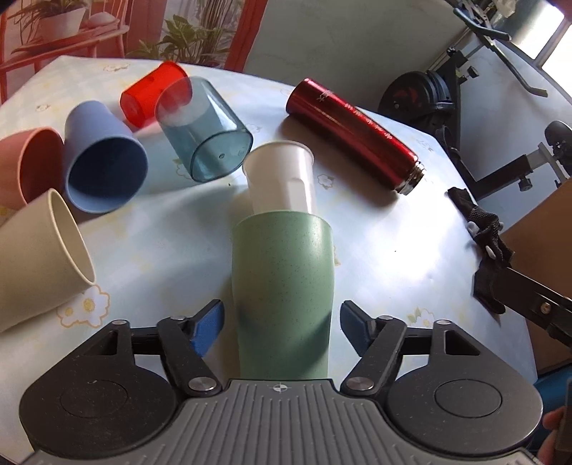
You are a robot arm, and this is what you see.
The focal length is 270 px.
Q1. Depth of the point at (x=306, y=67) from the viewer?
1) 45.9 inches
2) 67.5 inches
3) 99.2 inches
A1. 1)

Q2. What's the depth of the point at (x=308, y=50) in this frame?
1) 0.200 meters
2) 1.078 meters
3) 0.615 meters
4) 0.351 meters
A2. 2)

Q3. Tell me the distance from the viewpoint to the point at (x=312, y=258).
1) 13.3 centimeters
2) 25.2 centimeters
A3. 1)

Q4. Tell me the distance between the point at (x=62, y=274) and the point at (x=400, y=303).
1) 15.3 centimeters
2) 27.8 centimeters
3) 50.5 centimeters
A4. 2)

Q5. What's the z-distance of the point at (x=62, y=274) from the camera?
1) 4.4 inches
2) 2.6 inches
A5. 1)

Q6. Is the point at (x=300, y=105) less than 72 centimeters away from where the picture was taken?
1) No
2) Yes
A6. 2)

